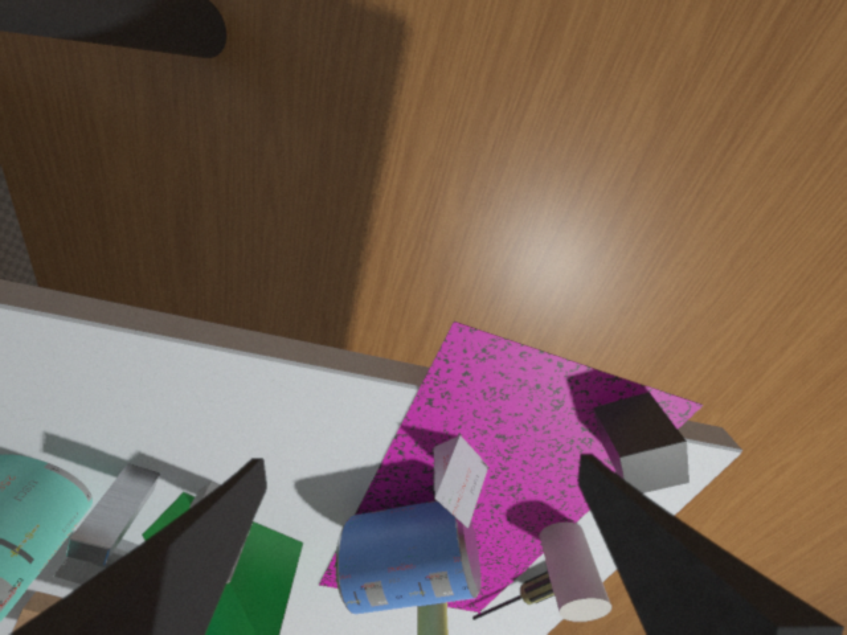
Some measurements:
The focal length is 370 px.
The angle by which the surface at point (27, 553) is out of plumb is 0 degrees.
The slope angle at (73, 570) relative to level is 0 degrees.
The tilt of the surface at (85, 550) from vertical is 89 degrees.
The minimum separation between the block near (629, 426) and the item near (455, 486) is 9.5cm.
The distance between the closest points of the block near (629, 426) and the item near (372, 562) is 12.6cm.
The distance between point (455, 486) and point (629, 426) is 13.4cm.
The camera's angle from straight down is 32 degrees.
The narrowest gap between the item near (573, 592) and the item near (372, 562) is 7.1cm.
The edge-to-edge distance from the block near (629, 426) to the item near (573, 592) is 11.3cm.
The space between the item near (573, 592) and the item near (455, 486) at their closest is 11.5cm.
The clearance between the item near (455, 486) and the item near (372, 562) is 0.7cm.
